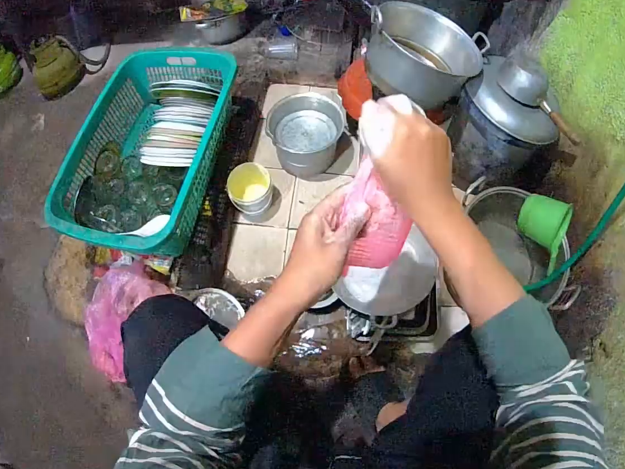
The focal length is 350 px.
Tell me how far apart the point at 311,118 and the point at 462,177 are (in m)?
0.506

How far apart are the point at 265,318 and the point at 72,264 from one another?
84.6 cm

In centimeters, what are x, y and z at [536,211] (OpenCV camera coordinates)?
(58.2, -4.9, 76.2)

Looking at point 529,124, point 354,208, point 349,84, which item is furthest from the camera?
point 349,84

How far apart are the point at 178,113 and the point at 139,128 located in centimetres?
25.1

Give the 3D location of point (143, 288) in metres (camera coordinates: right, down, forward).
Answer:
(-0.445, 0.148, 0.822)

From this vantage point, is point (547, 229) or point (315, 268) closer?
point (315, 268)

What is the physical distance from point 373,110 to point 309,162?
736mm

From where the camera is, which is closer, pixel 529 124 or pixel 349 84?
pixel 529 124

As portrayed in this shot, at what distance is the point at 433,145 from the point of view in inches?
12.42

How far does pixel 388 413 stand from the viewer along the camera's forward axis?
0.659m

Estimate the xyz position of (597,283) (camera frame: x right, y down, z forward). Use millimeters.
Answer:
(707, 146, 641)

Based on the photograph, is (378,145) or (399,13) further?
(399,13)

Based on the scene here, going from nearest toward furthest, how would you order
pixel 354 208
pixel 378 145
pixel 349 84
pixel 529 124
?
1. pixel 378 145
2. pixel 354 208
3. pixel 529 124
4. pixel 349 84

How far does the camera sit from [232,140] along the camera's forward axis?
1021mm

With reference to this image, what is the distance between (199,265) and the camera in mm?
922

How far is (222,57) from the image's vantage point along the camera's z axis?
0.871 metres

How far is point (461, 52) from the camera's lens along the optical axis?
769 mm

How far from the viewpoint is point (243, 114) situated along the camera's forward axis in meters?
1.098

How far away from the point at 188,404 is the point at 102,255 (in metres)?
0.772

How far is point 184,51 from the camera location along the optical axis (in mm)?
895

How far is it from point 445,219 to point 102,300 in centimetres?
83.5

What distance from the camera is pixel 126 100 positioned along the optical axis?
36.57 inches
